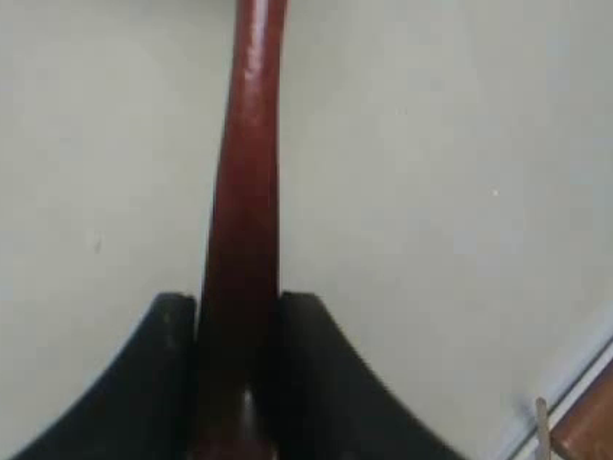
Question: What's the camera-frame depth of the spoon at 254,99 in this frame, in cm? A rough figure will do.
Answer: 10 centimetres

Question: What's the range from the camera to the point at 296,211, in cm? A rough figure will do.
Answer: 29 centimetres

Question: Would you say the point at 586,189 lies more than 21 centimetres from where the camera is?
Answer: yes

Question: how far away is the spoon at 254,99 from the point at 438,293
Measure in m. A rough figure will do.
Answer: 0.31 metres

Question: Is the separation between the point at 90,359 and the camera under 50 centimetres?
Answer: yes

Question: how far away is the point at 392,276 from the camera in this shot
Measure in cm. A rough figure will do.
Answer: 36 centimetres

